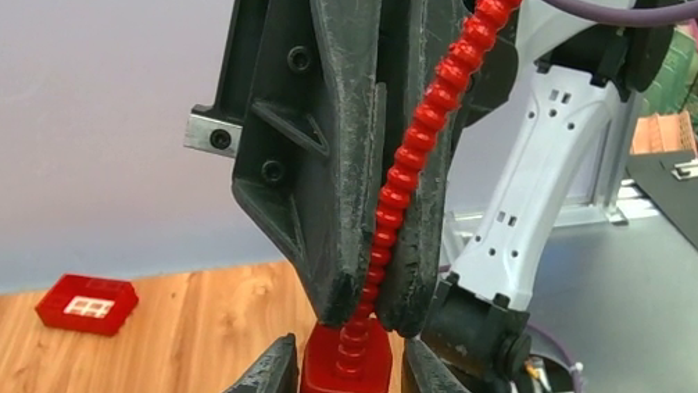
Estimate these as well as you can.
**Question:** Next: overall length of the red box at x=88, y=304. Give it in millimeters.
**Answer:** 113

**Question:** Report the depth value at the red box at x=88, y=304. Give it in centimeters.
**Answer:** 72.6

